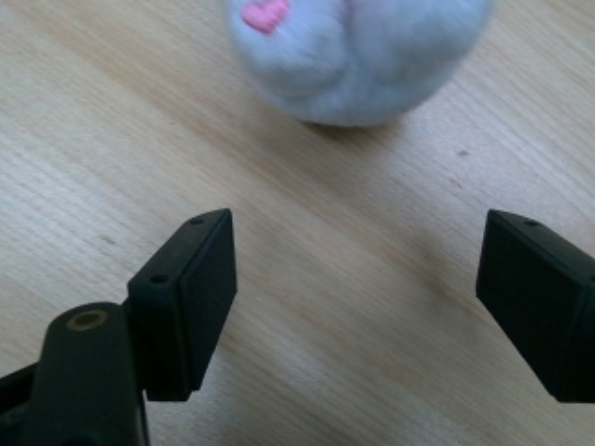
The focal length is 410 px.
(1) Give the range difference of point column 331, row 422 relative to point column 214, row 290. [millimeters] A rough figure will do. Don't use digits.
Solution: thirty millimetres
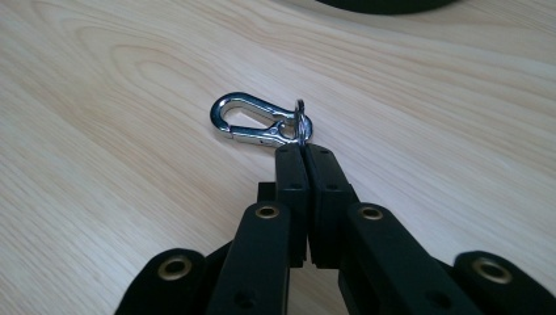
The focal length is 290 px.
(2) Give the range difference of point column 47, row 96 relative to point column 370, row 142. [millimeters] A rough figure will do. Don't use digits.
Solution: twenty-one millimetres
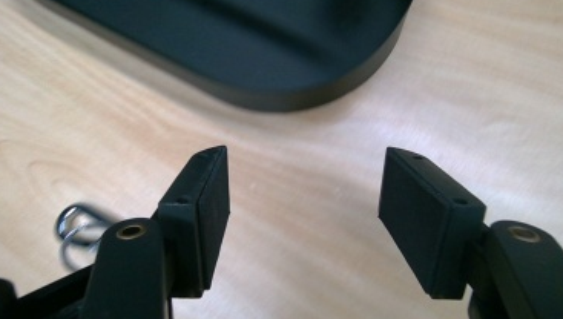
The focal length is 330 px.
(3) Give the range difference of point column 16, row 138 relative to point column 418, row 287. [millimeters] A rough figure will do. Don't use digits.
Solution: forty-four millimetres
